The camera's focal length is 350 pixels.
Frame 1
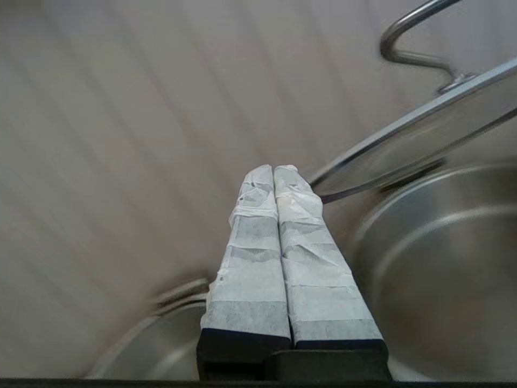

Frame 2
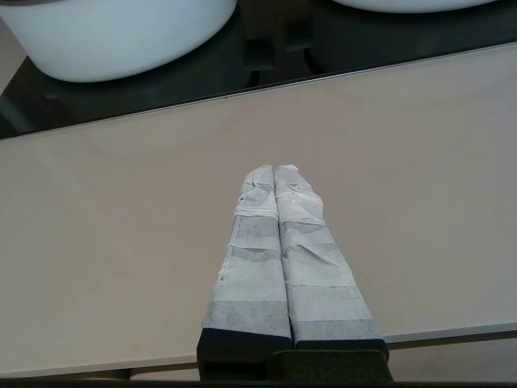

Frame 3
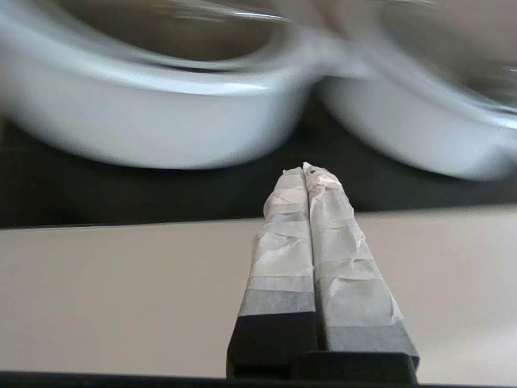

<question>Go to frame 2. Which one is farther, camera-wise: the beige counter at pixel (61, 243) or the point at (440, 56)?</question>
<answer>the point at (440, 56)</answer>
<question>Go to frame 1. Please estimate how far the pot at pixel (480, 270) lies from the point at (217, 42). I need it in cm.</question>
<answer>about 45.5 cm</answer>
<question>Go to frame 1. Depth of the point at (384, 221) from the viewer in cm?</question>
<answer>about 51.5 cm</answer>
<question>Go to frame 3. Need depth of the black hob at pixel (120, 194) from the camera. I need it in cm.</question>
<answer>about 32.6 cm</answer>
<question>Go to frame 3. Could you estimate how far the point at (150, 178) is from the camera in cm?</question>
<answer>about 34.6 cm</answer>
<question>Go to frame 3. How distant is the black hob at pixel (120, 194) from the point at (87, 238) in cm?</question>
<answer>about 5.3 cm</answer>
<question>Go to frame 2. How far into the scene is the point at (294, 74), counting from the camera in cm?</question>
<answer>about 37.2 cm</answer>
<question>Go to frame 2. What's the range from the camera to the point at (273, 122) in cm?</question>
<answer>about 33.0 cm</answer>
